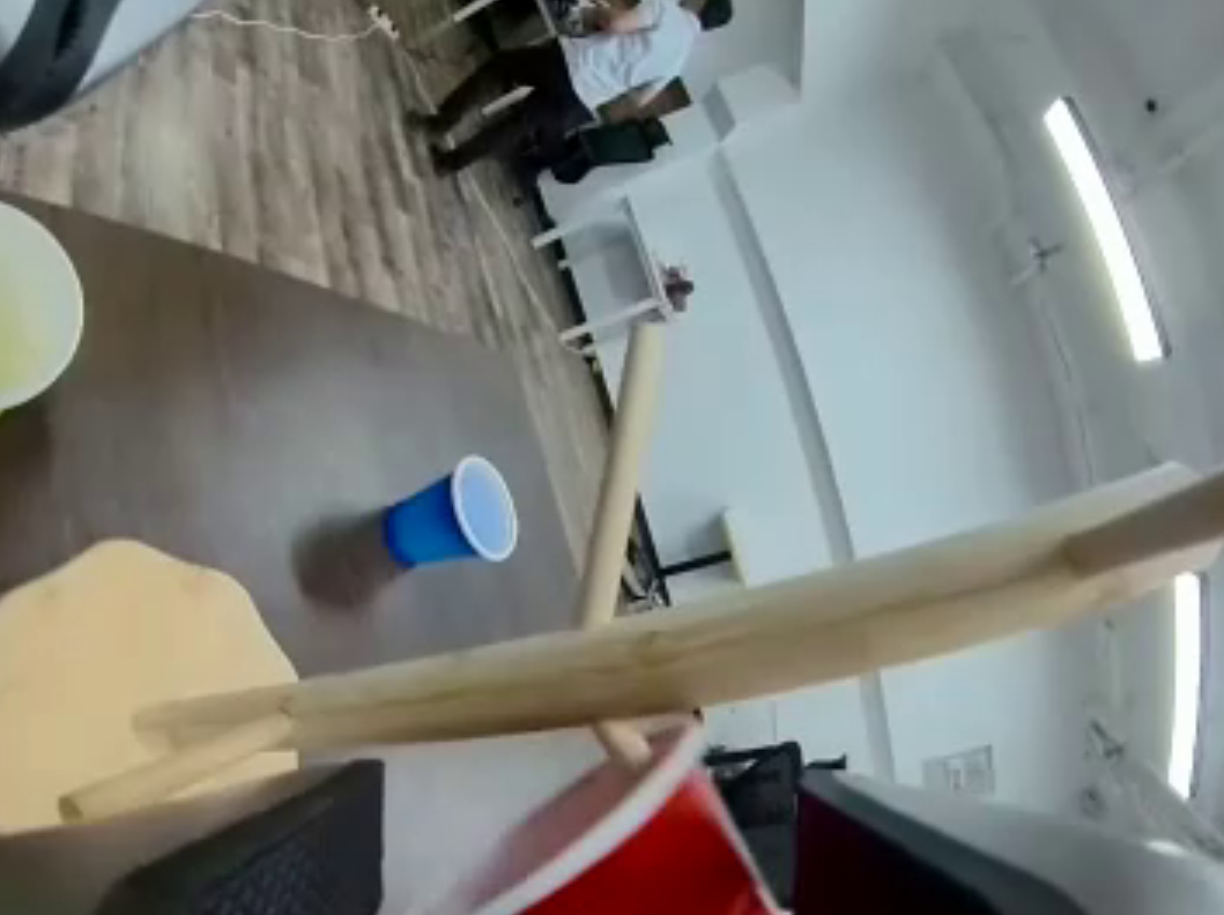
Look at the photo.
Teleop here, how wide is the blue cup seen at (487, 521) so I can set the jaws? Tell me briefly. The span of the blue cup seen at (487, 521) from edge to edge is 5.7 cm.
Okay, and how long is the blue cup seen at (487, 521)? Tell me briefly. Physically, the blue cup seen at (487, 521) is about 9.2 cm in length.
